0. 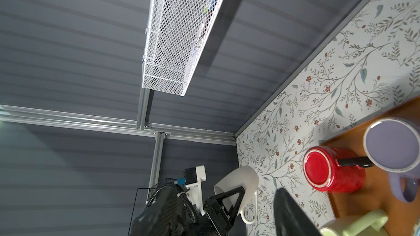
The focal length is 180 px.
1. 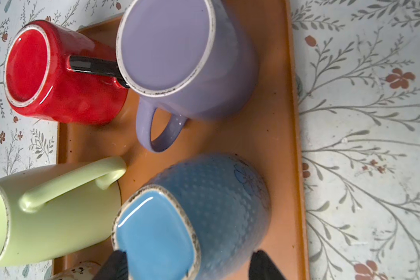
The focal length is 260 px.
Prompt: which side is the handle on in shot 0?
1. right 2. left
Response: 1

